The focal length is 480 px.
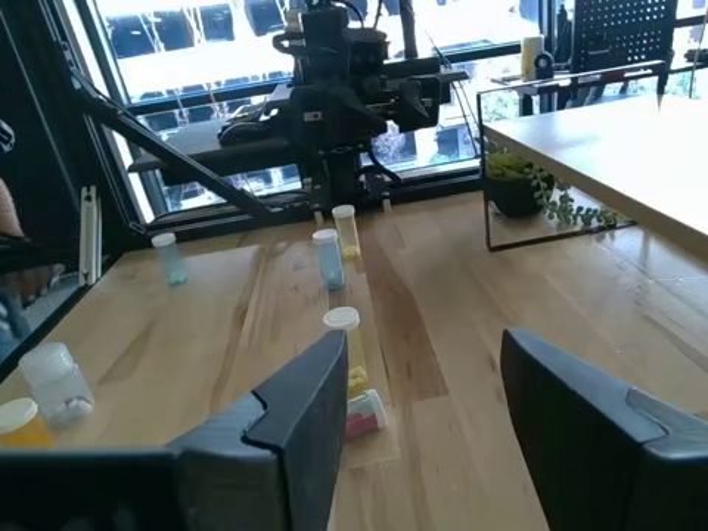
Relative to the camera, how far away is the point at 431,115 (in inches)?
22.23

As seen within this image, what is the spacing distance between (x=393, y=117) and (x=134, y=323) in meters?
0.371

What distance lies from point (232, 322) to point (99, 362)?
128 mm

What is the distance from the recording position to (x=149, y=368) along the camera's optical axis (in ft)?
1.483

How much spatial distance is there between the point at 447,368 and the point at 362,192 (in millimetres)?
412

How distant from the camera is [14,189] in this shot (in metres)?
0.730

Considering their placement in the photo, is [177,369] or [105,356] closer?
[177,369]

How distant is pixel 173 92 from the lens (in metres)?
3.618

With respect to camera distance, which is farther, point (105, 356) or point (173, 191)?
point (173, 191)

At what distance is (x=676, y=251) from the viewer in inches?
18.61

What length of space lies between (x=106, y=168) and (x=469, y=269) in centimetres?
53.8

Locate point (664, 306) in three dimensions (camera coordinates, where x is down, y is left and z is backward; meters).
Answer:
(0.035, -0.271, -0.397)

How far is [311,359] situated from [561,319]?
372 mm

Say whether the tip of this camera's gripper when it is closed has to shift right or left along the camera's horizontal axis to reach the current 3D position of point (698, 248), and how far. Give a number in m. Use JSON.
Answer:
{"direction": "right", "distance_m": 0.137}

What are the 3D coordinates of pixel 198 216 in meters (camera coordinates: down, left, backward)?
(-0.081, 0.253, -0.804)

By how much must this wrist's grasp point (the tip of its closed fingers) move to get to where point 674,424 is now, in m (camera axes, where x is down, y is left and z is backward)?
(0.003, -0.025, 0.047)

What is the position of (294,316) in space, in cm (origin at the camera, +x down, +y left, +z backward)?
(5.2, 6.0, -49.3)

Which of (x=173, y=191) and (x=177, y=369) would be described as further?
(x=173, y=191)

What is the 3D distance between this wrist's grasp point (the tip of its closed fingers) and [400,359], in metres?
0.297

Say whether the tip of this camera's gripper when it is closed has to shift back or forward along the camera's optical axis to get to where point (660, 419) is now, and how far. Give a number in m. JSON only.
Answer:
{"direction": "back", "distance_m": 0.046}

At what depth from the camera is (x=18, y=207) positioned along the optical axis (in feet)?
2.438

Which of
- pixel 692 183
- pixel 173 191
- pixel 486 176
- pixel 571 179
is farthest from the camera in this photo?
pixel 173 191

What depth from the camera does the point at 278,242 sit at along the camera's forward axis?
0.688 meters

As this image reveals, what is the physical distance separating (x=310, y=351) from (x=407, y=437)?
0.252m

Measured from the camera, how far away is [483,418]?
1.058 feet

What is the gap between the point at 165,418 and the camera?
0.384 metres

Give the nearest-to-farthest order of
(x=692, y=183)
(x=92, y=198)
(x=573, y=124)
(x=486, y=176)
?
(x=692, y=183)
(x=573, y=124)
(x=486, y=176)
(x=92, y=198)
